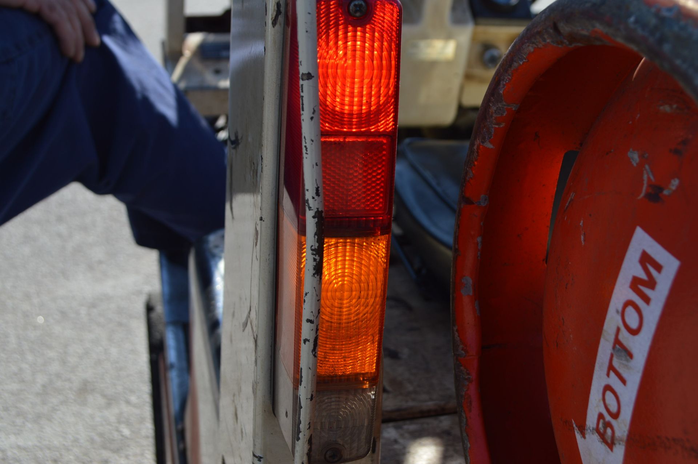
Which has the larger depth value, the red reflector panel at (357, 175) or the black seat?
the black seat

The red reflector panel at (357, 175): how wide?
0.053 m

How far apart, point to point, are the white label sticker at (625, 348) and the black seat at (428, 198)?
0.591 m

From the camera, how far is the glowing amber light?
0.747 m

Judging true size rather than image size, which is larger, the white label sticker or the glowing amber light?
the white label sticker

